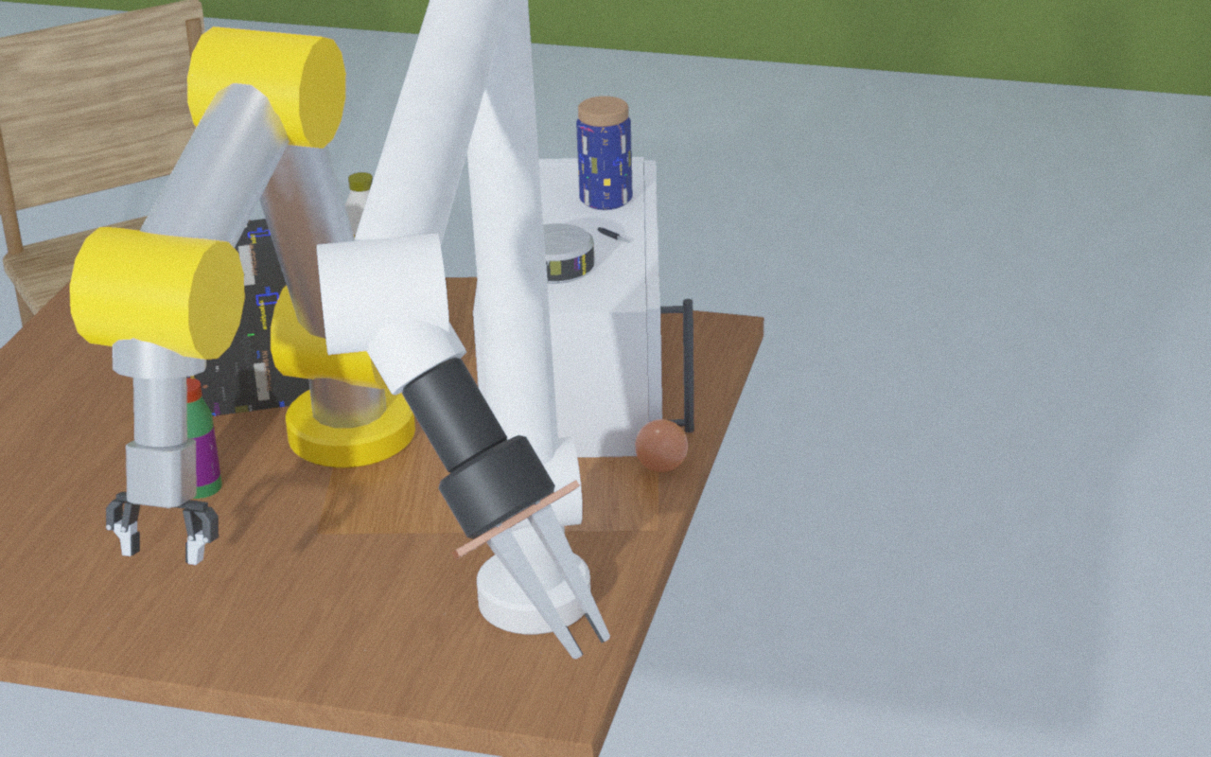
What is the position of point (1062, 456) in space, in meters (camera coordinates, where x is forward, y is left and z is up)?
(3.914, -0.855, -0.146)

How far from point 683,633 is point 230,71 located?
1725mm

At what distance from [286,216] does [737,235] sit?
273.3 centimetres

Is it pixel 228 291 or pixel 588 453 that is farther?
pixel 588 453

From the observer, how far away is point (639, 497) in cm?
221.9

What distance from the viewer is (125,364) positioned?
6.142 ft

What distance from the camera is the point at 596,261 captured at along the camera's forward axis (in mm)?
2303

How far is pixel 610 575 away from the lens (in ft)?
6.882

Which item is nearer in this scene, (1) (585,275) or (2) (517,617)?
(2) (517,617)

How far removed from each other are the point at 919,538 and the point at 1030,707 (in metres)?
0.483

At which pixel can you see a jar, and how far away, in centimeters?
(605, 152), 237.2 centimeters

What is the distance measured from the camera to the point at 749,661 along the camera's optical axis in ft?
11.180

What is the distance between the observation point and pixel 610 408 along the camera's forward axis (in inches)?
88.94

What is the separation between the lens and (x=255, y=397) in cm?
238.8

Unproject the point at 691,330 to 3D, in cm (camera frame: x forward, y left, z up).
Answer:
(224.8, -9.2, 5.1)

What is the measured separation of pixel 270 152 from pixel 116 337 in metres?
0.236

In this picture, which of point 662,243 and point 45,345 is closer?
point 45,345

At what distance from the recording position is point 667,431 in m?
2.230
